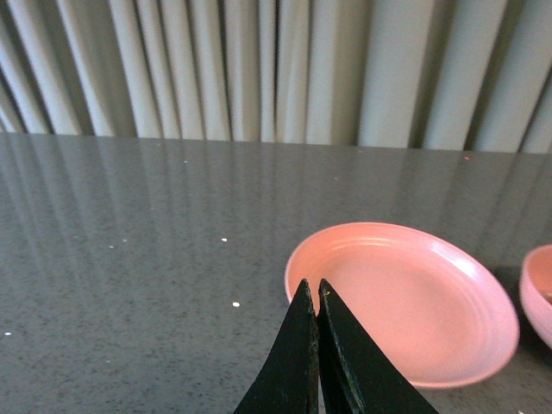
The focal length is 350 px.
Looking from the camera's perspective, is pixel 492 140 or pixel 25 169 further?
pixel 492 140

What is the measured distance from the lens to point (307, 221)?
45.4cm

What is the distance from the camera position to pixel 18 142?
688 millimetres

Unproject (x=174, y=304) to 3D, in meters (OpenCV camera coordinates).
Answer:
(-0.095, 0.087, 0.322)

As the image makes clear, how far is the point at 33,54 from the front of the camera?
24.59 inches

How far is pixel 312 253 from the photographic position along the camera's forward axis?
1.179 feet

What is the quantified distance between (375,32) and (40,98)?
669 millimetres

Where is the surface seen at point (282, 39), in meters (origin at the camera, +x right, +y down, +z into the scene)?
(0.011, -0.290, 0.575)

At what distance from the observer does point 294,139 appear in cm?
68.1

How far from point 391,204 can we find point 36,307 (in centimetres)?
44.2

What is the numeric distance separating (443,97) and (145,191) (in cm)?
55.0

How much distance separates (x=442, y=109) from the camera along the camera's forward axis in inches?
25.20

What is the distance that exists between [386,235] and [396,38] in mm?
375

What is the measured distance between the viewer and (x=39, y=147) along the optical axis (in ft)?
2.19

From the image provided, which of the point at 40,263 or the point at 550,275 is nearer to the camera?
the point at 550,275

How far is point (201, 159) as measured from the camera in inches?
24.91

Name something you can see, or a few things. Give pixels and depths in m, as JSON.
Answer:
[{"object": "bowl", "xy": [539, 294], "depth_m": 0.264}, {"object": "plate", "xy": [405, 297], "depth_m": 0.328}]

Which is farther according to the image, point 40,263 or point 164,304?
point 40,263
